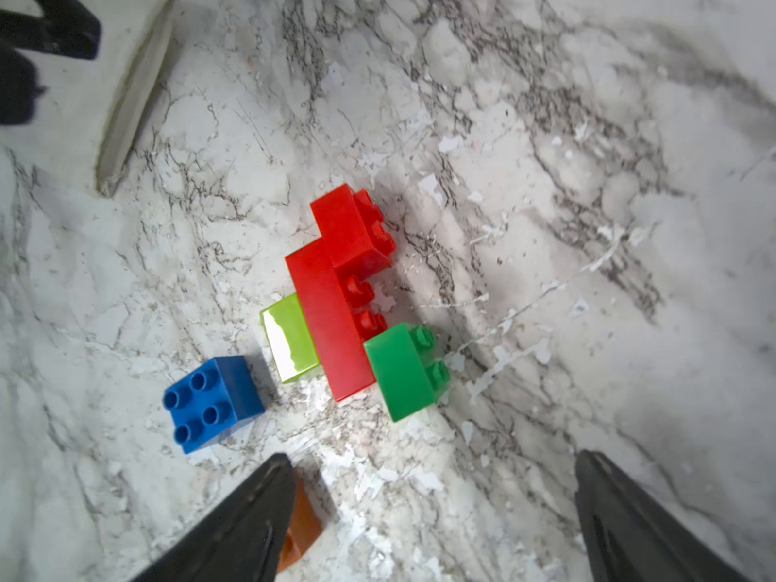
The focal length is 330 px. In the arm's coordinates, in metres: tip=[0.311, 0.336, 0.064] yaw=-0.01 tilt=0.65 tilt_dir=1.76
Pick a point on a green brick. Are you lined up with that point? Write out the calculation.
Green brick: at (410, 378)
Spot straight below the gripper: (447, 429)
Gap right in the picture ≈ -0.011 m
Gap up in the picture ≈ 0.024 m
Picture right, in the arm's axes = (cos(yaw), sin(yaw)) = (cos(-0.01), sin(-0.01)) = (1.000, -0.010)
Picture up, in the arm's axes = (-sin(yaw), cos(yaw)) = (0.010, 1.000)
Move = gap right * picture right + gap up * picture up = -0.011 * (1.000, -0.010) + 0.024 * (0.010, 1.000) = (-0.011, 0.024) m
Goal = tip + move = (0.311, 0.336) + (-0.011, 0.024) = (0.300, 0.360) m
Length of the move = sqrt((-0.011)^2 + 0.024^2) = 0.026 m
Lined up (within 0.02 m)? 0.026 >= 0.02, so no
